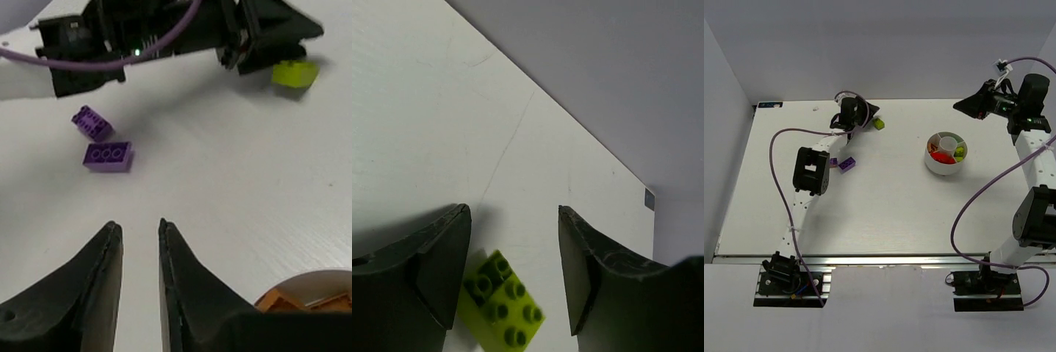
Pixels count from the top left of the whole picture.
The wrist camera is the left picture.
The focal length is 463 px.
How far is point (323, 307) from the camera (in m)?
0.358
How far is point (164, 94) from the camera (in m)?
0.614
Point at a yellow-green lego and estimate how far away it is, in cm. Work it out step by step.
Position in the image: (296, 72)
Edge pixels: (272, 74), (318, 74)
Apparent size = 318 - 272 = 46 px
Actual size: about 5.0 cm
Distance = focal length * actual size / apparent size = 463 * 5.0 / 46 = 50.3 cm
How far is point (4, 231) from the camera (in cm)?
62.8
